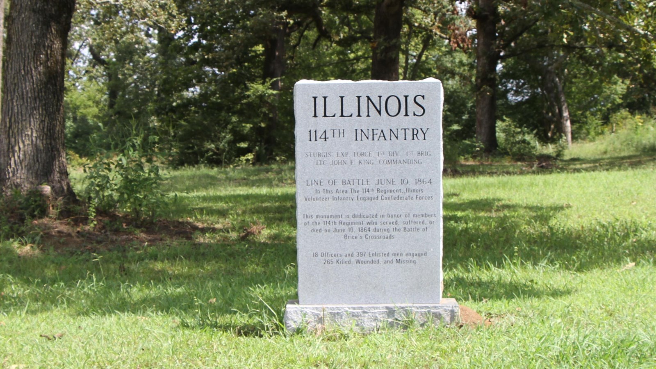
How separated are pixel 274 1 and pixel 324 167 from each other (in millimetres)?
17227

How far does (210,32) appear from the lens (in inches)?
1030

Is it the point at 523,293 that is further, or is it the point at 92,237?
the point at 92,237

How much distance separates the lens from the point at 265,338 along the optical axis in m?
4.57

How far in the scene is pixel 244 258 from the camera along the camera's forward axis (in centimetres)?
777

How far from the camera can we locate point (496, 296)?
5.57 metres

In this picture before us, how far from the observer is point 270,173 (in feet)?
63.1

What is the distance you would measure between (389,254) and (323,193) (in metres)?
0.68

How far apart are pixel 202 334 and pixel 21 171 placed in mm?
5441

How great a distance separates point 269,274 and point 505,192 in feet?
25.1

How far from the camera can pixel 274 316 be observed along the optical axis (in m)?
5.01

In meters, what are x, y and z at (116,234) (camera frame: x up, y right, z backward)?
(-0.69, -2.93, -8.78)

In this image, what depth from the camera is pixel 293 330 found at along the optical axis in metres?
4.70

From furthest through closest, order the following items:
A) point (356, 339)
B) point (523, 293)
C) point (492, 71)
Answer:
point (492, 71), point (523, 293), point (356, 339)

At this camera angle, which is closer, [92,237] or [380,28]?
[92,237]

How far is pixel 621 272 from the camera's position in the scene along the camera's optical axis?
6.31m

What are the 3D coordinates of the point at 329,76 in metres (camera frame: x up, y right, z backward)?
(6.05, 0.06, -35.28)

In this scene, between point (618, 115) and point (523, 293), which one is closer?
point (523, 293)

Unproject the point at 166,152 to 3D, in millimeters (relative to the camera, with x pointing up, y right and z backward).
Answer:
(453, -2299, -9016)

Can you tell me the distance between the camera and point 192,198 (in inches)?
504

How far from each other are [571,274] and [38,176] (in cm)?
701

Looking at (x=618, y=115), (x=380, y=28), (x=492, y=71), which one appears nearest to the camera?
(x=380, y=28)

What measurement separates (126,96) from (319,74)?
12065 millimetres
